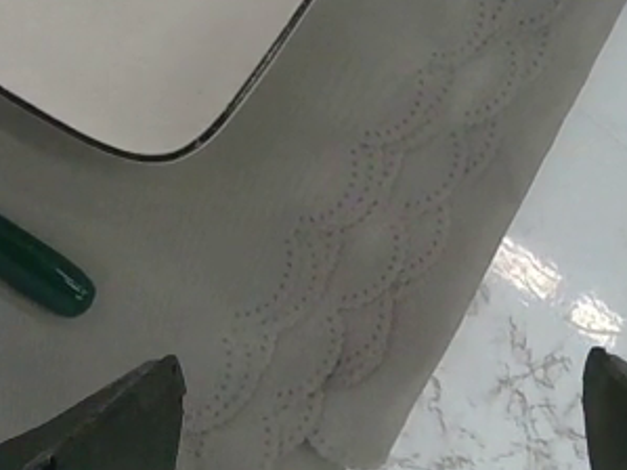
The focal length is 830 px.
The estimated depth of the surface at [342, 294] from the camera is 262 millimeters.
The surface at [451, 141] is at a depth of 269 millimeters.
The distance separating the surface at [447, 315] and the surface at [170, 51] is roughly 117 millimeters.
The surface at [170, 51] is at a depth of 234 millimeters.
The surface at [265, 286] appears at a camera distance of 258 millimeters.
Out of the surface at [510, 418] and the surface at [107, 338], closest to the camera is the surface at [107, 338].
The surface at [447, 315] is at a depth of 264 millimeters.
A straight line from the surface at [265, 286] to the surface at [107, 338] would be 49 millimeters long.
